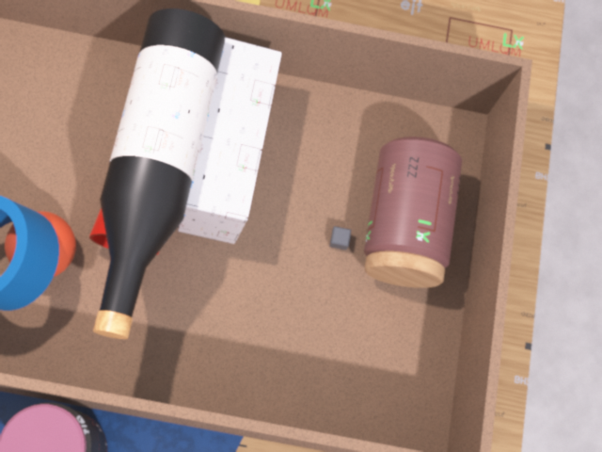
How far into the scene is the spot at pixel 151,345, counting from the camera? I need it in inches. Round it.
33 inches.
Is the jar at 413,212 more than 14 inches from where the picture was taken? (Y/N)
Y.
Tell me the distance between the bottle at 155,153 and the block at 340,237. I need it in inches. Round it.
9 inches.
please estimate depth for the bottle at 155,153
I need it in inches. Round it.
29 inches.
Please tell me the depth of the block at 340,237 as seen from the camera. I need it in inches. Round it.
34 inches.
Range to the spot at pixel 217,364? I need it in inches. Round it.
33 inches.
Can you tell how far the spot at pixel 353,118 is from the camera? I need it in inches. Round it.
37 inches.
